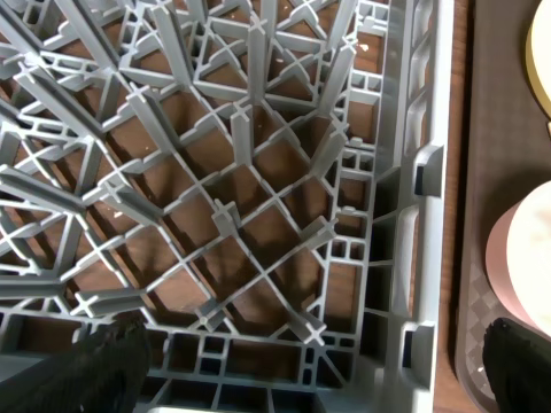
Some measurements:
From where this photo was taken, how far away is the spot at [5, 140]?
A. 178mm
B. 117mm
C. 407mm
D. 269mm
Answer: D. 269mm
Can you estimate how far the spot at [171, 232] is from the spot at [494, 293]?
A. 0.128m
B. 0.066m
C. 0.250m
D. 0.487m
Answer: C. 0.250m
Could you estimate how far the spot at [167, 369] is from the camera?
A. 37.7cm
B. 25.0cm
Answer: B. 25.0cm
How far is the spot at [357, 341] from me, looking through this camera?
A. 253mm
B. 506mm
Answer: A. 253mm
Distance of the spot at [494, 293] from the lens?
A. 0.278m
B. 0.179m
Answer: A. 0.278m
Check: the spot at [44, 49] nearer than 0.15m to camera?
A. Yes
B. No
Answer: B. No
